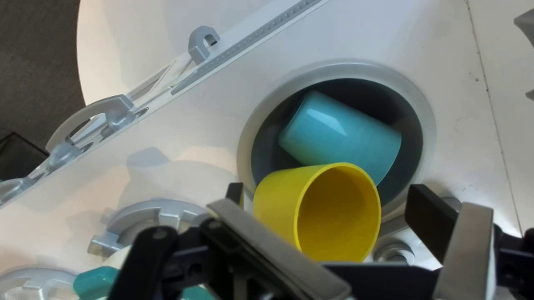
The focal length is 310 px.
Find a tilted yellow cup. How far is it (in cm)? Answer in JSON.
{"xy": [277, 198], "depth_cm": 22.0}
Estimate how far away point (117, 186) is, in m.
0.26
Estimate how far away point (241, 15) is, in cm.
58.0
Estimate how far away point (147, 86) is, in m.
0.53
